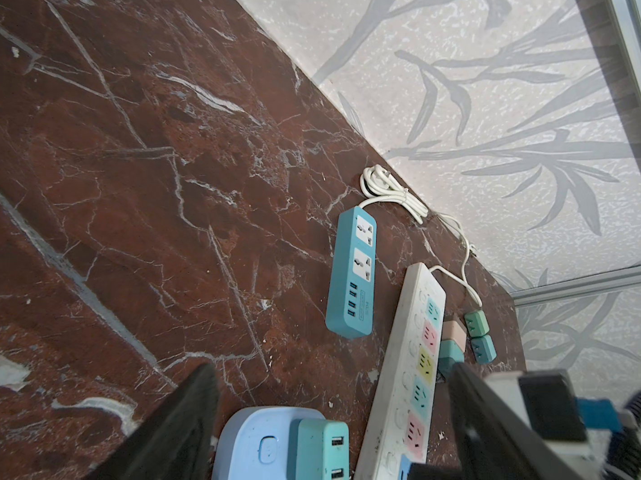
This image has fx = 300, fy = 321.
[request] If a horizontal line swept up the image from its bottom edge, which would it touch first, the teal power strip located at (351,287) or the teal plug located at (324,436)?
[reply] the teal plug
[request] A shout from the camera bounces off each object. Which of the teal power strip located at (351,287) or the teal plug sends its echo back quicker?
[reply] the teal plug
